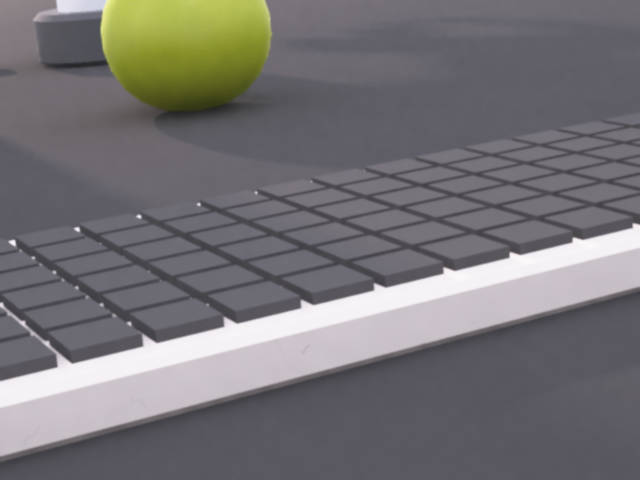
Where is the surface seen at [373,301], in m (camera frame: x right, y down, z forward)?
(0.012, 0.014, 0.316)

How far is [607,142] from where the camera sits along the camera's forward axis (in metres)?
0.45

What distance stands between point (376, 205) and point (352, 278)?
71 mm

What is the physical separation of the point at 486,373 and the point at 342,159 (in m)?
0.25

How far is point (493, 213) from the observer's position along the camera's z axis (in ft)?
1.22

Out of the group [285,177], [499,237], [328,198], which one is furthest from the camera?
[285,177]

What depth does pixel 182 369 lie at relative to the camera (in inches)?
11.58

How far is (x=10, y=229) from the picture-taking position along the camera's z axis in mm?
480

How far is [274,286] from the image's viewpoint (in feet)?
1.06

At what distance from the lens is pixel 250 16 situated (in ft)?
2.19

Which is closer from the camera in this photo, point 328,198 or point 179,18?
point 328,198

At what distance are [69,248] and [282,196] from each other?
7.0cm

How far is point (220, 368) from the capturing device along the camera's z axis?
29.8 cm

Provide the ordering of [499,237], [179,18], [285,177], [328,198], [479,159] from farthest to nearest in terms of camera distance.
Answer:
[179,18], [285,177], [479,159], [328,198], [499,237]

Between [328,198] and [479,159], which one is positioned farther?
[479,159]

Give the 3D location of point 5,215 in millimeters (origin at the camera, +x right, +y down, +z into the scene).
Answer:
(-113, -9, 503)

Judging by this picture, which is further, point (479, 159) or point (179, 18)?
point (179, 18)

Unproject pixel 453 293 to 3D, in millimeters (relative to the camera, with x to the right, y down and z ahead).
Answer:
(31, 12, 323)

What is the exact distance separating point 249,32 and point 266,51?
0.02 meters

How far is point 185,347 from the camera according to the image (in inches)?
11.67

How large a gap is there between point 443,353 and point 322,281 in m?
0.03

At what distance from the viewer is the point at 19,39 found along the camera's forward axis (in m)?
1.14

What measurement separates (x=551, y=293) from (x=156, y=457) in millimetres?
110
